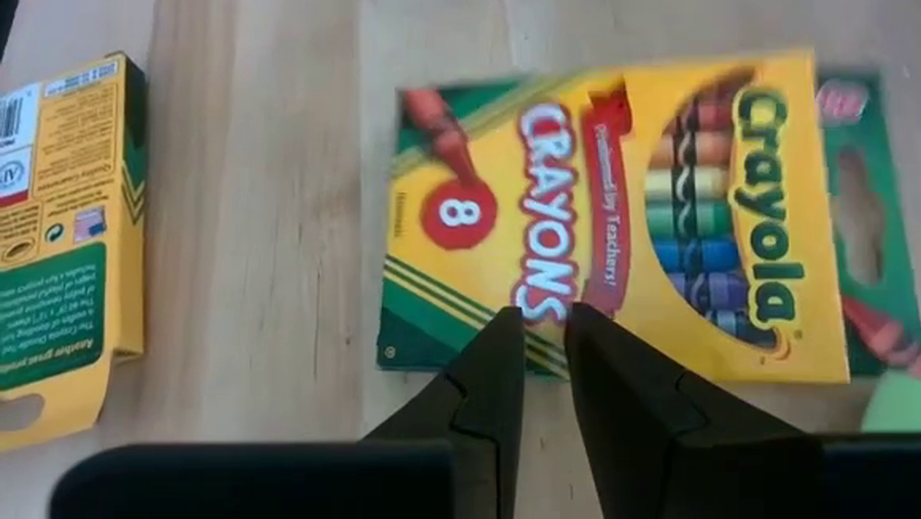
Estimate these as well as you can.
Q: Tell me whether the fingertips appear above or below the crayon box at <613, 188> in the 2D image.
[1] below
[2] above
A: [1]
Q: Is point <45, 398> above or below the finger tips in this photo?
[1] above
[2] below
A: [2]
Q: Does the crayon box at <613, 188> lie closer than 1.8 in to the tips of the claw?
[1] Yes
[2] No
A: [1]
